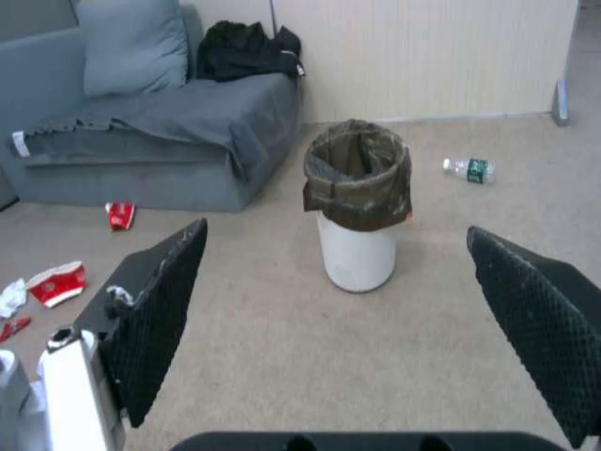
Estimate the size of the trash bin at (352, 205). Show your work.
Real size ≈ 24.7 cm
Opposite edges: (304, 206), (411, 204)
Apparent size = √((411 - 304)² + (206 - 204)²) = 107 px
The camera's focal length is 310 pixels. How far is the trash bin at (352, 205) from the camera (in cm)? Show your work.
Depth = focal length · real size / apparent size = 310 · 24.7 / 107 = 71.6 cm
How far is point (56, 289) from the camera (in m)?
0.972
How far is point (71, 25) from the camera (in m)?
1.799
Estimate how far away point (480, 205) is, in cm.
96.5
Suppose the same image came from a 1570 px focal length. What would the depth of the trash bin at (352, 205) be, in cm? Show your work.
Depth = focal length · real size / apparent size = 1570 · 24.7 / 107 = 362.4 cm
